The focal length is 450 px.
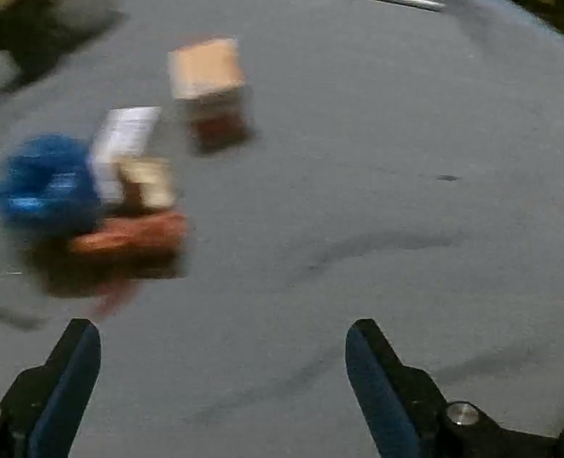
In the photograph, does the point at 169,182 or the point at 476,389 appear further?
the point at 169,182

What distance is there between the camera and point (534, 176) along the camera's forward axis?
10.37 inches

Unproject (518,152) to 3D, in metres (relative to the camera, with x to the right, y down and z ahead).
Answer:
(0.168, -0.051, 0.278)

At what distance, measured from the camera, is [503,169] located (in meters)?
0.27

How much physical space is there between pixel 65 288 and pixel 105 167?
0.10m

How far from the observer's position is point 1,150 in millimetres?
403

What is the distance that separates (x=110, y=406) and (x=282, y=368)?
0.324 feet

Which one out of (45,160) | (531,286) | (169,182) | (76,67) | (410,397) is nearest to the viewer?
(410,397)

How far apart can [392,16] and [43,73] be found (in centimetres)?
42.8

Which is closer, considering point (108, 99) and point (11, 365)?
point (11, 365)

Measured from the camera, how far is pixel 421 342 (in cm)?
21.7

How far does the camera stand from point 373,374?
3.91 inches

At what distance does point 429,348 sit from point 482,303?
0.131 feet

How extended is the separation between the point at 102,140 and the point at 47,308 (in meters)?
0.17

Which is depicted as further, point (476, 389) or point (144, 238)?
point (144, 238)

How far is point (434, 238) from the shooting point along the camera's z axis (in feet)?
0.83

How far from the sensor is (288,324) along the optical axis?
0.778 feet

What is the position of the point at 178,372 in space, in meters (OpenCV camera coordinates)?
(-0.055, 0.079, 0.229)

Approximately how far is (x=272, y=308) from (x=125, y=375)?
92 mm

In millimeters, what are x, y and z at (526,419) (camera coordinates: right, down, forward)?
(123, 93, 180)

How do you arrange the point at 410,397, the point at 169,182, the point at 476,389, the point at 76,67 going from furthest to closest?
the point at 76,67 > the point at 169,182 > the point at 476,389 > the point at 410,397

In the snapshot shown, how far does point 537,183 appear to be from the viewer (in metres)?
0.26

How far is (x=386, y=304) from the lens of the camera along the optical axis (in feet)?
0.77
